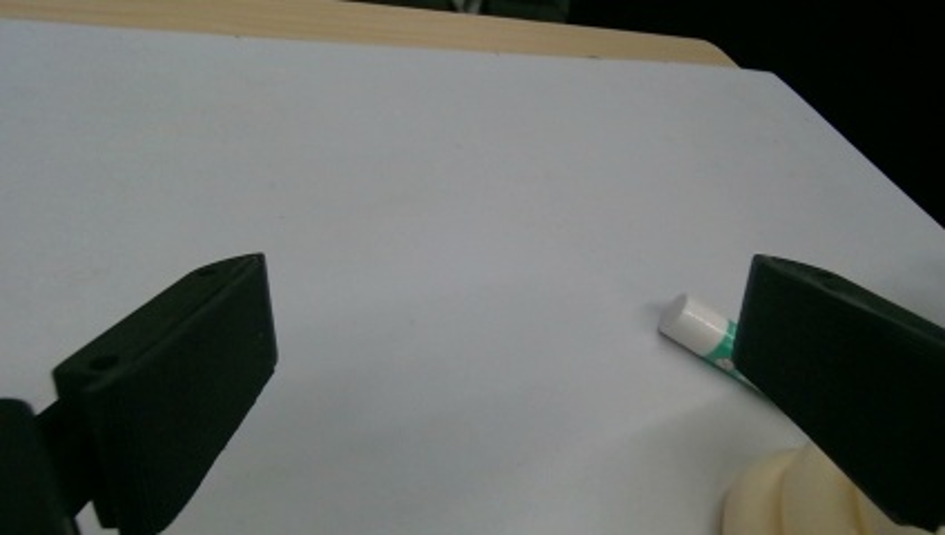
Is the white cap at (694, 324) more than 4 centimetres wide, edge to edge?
No.
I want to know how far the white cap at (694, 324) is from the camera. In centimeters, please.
25.7 centimetres.
